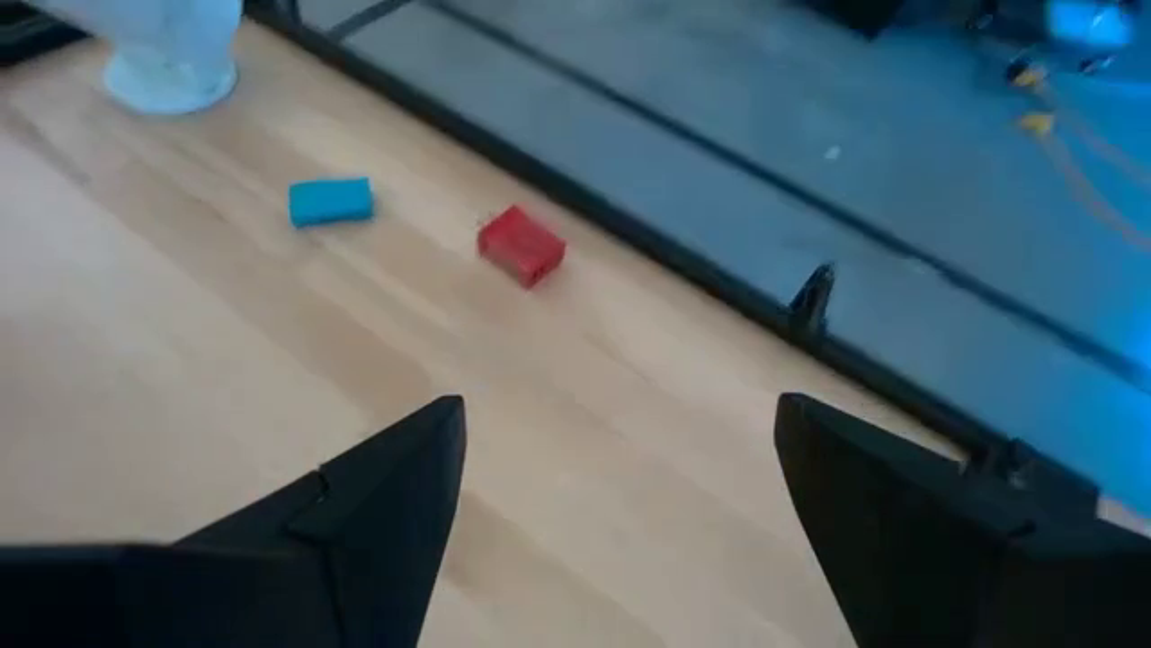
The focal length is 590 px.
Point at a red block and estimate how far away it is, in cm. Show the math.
Position in the image: (522, 245)
Opposite edges: (490, 223), (551, 270)
Span in the image = √((551 − 490)² + (270 − 223)²) = 77 px
Actual span ≈ 6.1 cm
Depth = focal length × actual span / span in the image = 590 × 6.1 / 77 = 46.7 cm
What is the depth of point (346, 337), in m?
0.420
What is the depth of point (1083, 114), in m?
2.330
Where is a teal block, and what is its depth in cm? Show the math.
Position in the image: (326, 200)
Opposite edges: (290, 206), (371, 196)
Span in the image = √((371 − 290)² + (206 − 196)²) = 82 px
Actual span ≈ 6.2 cm
Depth = focal length × actual span / span in the image = 590 × 6.2 / 82 = 44.6 cm
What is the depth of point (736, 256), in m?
1.657
